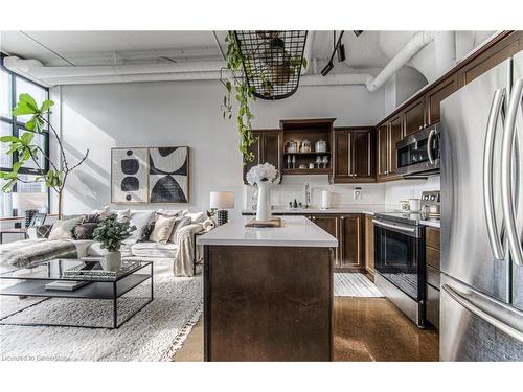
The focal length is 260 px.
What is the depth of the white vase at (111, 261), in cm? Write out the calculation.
Edge pixels: (111, 251), (111, 271)
Actual size ≈ 19.2 cm
Size in the image = 271 − 251 = 20 px
Depth = focal length × actual size ÷ size in the image = 260 × 19.2 ÷ 20 = 249.6 cm
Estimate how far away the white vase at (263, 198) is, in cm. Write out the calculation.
Edge pixels: (263, 180), (263, 221)
Actual size ≈ 31.7 cm
Size in the image = 221 − 180 = 41 px
Depth = focal length × actual size ÷ size in the image = 260 × 31.7 ÷ 41 = 201.0 cm
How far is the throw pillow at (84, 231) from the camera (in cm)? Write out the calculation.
Edge pixels: (74, 238), (97, 222)
Actual size ≈ 41.9 cm
Size in the image = √((97 − 74)² + (238 − 222)²) = 28 px
Depth = focal length × actual size ÷ size in the image = 260 × 41.9 ÷ 28 = 389.1 cm
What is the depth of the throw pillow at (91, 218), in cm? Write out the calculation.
Edge pixels: (82, 219), (100, 219)
Actual size ≈ 29.1 cm
Size in the image = 100 − 82 = 18 px
Depth = focal length × actual size ÷ size in the image = 260 × 29.1 ÷ 18 = 420.3 cm
